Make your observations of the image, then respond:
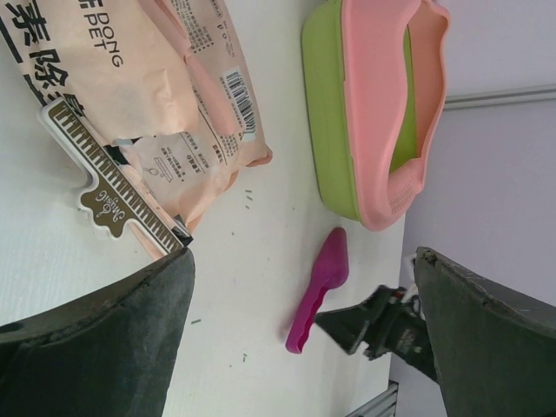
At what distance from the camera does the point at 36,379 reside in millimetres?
66

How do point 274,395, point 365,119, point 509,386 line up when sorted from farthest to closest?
point 274,395, point 365,119, point 509,386

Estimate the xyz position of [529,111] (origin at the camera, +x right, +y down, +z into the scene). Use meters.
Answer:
(0.593, -0.229, 0.829)

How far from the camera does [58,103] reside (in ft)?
0.817

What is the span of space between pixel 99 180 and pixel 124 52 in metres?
0.088

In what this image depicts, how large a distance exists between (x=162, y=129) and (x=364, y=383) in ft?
2.273

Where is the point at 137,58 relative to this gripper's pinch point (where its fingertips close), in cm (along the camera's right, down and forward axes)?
(-10.3, -11.8, 10.7)

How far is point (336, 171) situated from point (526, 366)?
0.482 meters

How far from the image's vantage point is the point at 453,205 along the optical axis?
902 mm

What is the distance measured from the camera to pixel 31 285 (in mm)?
287

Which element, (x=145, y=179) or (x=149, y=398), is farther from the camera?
(x=145, y=179)

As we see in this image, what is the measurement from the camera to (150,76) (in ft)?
0.860

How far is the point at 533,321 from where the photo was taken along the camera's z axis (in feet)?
0.234

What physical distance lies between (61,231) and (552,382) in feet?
1.058

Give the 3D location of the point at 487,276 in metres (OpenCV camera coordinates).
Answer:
(0.492, 0.160, 0.834)

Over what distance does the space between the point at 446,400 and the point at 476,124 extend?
0.942 metres

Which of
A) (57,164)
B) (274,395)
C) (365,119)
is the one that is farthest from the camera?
(274,395)

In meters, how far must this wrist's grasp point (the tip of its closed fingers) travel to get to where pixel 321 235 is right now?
0.460

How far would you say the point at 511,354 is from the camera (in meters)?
0.075

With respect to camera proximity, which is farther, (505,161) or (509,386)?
(505,161)

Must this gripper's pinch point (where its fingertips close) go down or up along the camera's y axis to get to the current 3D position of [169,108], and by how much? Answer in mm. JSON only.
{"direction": "up", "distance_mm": 90}

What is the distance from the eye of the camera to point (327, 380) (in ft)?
2.091

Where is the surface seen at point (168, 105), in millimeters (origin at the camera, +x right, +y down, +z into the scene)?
(-78, -73, 273)

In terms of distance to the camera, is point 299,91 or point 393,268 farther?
point 393,268

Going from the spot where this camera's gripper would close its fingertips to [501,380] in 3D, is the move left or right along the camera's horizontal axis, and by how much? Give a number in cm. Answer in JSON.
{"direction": "right", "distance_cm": 3.9}

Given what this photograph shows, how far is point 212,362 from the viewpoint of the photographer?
43.0 centimetres

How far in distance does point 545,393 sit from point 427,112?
26.53 inches
